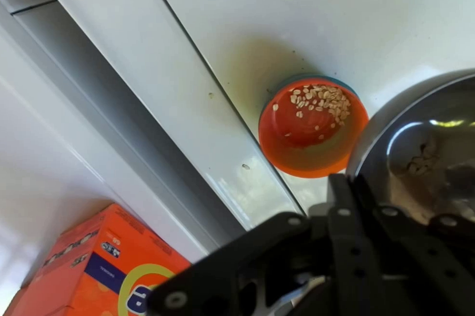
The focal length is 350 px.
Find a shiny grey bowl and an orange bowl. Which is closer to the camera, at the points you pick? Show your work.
Shiny grey bowl: pixel (469, 151), depth: about 19.6 cm
Orange bowl: pixel (308, 155), depth: about 43.5 cm
Compare the depths: 19.6 < 43.5
Closer to the camera: shiny grey bowl
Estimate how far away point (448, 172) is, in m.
0.204
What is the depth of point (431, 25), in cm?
40.2
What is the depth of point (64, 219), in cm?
46.2
